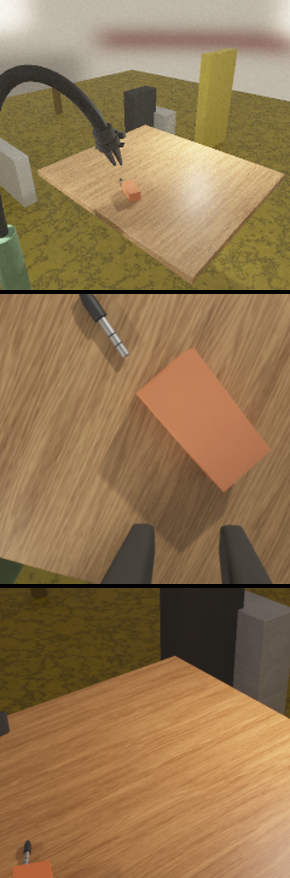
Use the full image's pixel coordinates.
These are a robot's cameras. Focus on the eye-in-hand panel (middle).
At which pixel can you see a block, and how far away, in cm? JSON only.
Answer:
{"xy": [204, 419], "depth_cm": 19.3}

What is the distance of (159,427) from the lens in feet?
0.75

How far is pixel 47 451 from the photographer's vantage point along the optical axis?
225 mm

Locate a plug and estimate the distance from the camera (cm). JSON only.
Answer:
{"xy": [102, 320], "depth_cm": 20.5}

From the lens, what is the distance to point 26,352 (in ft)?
0.70

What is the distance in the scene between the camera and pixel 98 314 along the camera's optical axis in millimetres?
202

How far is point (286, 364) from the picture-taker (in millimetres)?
228

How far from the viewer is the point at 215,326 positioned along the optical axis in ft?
0.72

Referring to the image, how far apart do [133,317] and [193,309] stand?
45 millimetres

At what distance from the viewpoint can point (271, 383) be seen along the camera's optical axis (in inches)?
9.06

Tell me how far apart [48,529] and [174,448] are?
0.380ft

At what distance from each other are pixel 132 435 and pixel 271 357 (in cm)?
12.8

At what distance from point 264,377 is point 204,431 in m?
0.08

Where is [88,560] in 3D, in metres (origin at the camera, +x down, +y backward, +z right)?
(0.099, -0.242, -0.045)

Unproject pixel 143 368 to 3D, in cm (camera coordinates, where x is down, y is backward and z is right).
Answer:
(-5.3, -22.0, -0.1)

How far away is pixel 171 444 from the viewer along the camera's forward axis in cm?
23.2
